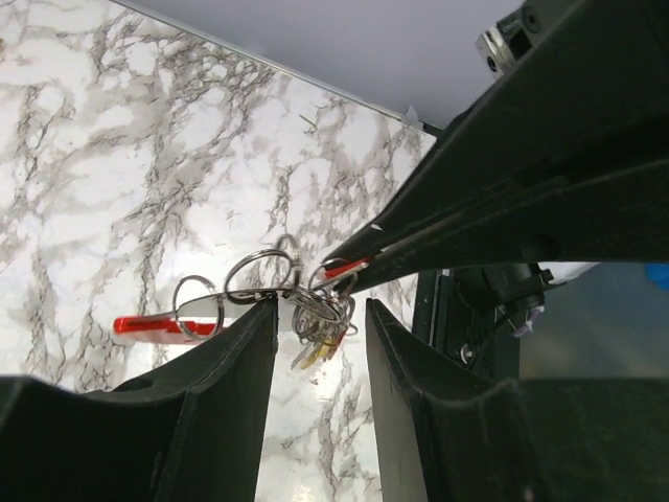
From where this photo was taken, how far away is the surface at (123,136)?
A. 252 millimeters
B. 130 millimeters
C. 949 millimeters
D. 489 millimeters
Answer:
D
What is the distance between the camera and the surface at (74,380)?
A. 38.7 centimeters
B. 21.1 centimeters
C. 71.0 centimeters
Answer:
A
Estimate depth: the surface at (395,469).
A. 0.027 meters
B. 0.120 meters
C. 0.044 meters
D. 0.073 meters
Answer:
D
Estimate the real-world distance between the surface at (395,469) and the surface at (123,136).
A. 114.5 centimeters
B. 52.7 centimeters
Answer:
B
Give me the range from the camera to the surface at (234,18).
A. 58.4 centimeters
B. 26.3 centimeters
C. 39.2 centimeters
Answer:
A
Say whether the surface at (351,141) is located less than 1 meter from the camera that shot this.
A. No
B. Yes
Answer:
B
